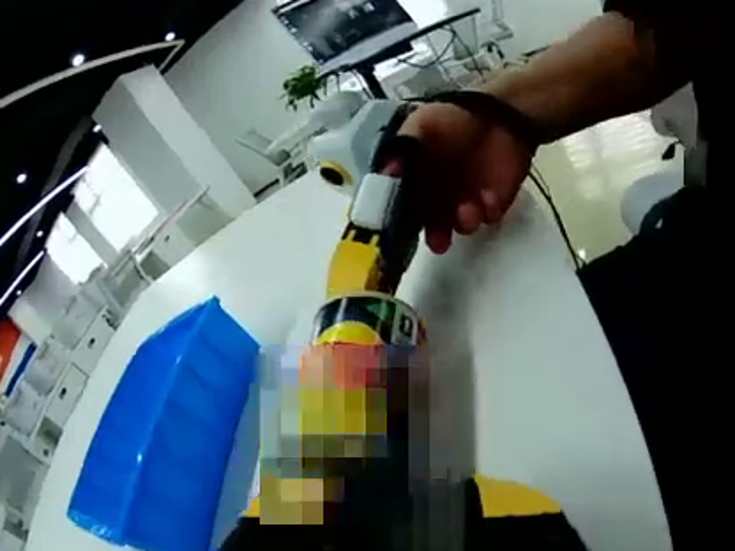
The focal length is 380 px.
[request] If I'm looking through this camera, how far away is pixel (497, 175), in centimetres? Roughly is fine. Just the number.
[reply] 26
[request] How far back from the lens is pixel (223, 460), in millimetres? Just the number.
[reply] 254
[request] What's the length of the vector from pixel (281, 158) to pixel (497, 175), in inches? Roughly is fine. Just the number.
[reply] 95
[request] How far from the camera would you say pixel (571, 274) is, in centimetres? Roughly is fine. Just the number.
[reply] 21
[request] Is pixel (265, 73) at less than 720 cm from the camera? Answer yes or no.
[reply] Yes.
